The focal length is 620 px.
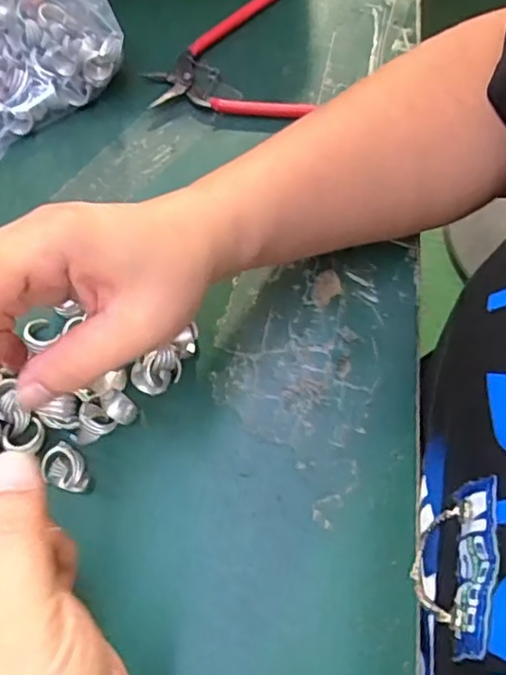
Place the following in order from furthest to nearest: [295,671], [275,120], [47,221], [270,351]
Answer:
[275,120]
[270,351]
[295,671]
[47,221]

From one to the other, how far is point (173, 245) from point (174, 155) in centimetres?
15.7

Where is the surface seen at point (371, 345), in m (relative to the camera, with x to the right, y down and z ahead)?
(0.060, 0.003, 0.318)

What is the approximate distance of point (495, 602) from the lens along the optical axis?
19.3 cm

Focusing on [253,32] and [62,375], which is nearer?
[62,375]

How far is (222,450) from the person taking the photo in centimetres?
30.3

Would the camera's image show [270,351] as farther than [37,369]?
Yes

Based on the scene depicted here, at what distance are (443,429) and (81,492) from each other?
164 millimetres

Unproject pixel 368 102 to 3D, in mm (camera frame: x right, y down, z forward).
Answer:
(57, -116, 294)

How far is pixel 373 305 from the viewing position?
328mm

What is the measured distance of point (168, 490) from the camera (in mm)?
296

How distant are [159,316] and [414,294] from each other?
0.157 metres

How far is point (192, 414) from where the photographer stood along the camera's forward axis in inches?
12.19

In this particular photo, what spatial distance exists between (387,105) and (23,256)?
188 millimetres

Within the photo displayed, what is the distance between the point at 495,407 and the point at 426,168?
12.4 centimetres

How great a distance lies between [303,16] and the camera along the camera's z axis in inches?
16.22

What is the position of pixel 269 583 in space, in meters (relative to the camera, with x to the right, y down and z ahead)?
(0.007, 0.104, 0.279)

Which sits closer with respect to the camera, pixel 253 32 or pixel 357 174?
pixel 357 174

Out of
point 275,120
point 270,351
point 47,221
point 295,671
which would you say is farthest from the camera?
point 275,120

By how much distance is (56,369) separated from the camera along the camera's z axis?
226 millimetres

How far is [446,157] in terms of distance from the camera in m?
0.285

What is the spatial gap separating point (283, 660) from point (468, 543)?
3.97 inches

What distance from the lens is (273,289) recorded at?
1.092 ft
